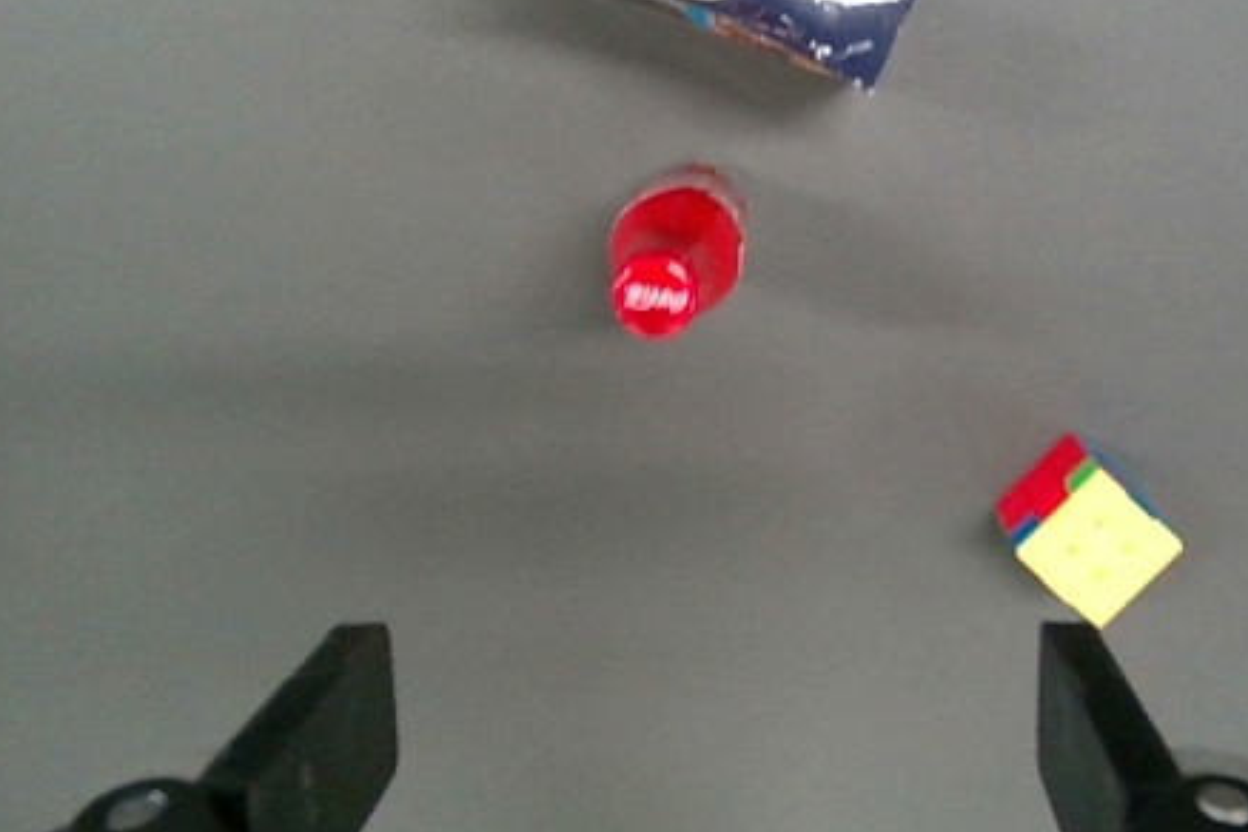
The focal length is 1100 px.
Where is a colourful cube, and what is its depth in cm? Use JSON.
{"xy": [1092, 542], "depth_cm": 50.9}
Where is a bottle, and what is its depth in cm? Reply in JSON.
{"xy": [676, 237], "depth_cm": 38.2}
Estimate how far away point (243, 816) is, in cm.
10.5
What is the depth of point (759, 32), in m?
0.402
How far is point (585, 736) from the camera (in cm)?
58.6
